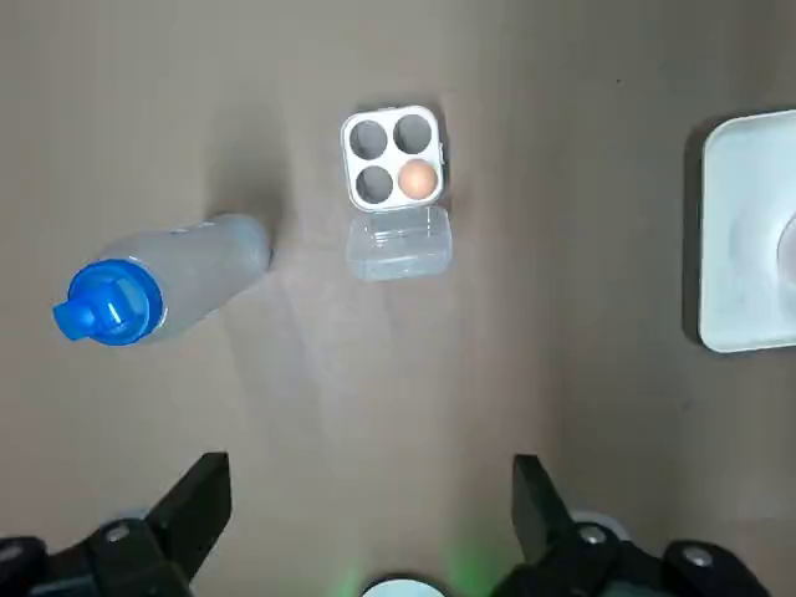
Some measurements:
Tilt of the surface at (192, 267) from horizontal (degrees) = 86
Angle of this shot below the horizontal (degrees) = 76
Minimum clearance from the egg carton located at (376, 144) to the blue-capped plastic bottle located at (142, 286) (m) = 0.107
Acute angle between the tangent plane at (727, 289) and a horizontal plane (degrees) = 1
